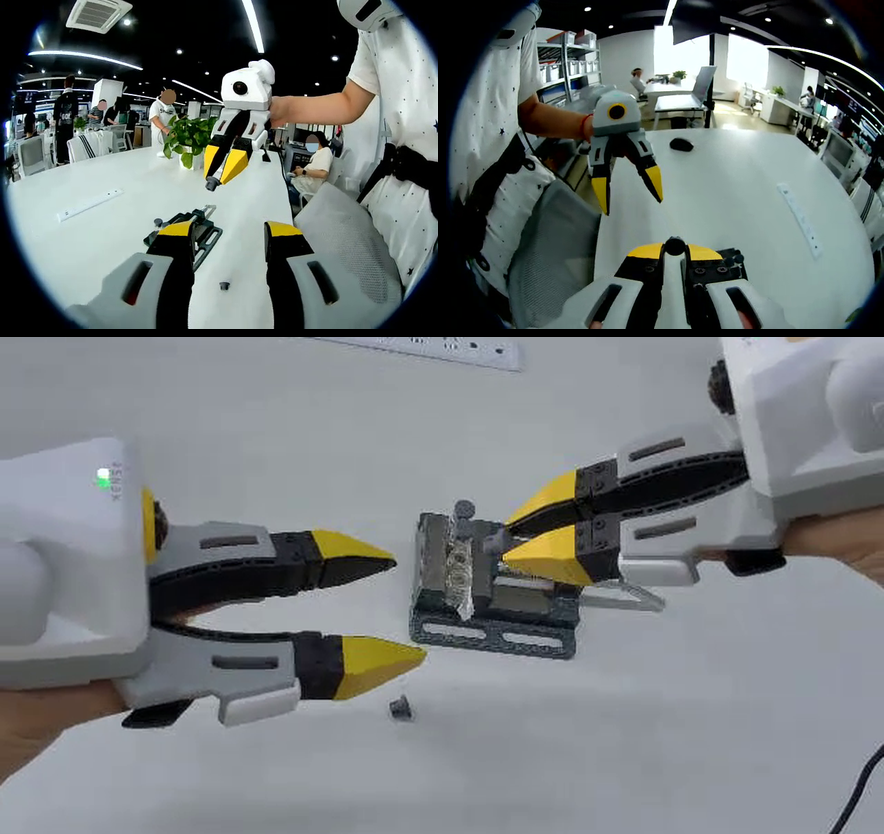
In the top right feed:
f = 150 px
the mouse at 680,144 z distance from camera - 22.5 inches
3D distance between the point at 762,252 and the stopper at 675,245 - 11.6 inches
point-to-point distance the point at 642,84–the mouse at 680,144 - 118.3 inches
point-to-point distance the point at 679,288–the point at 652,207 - 8.6 inches
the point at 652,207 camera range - 14.8 inches
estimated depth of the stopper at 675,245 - 4.4 inches
